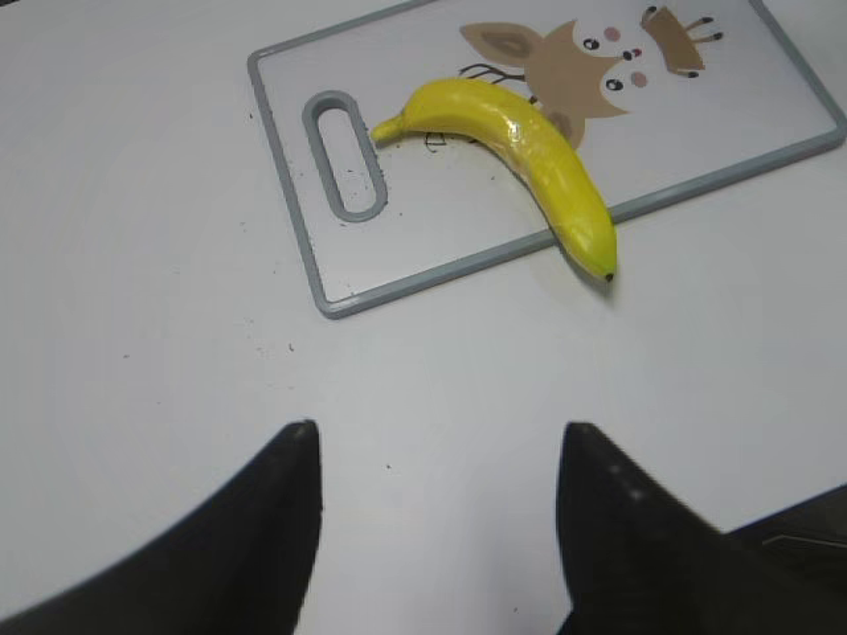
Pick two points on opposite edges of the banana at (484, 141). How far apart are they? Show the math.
Physical size: about 15.8 cm
Edge pixels: (412, 97), (611, 219)
Size in pixels = sqrt((611 - 412)^2 + (219 - 97)^2) = 233 px
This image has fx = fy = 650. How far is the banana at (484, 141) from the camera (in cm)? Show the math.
Depth = focal length * physical size / size in pixels = 650 * 15.8 / 233 = 44.1 cm
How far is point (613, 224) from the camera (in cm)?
39.2
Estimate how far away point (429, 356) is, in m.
0.405
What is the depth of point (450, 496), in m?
0.373
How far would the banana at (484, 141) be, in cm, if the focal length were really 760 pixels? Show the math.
Depth = focal length * physical size / size in pixels = 760 * 15.8 / 233 = 51.5 cm
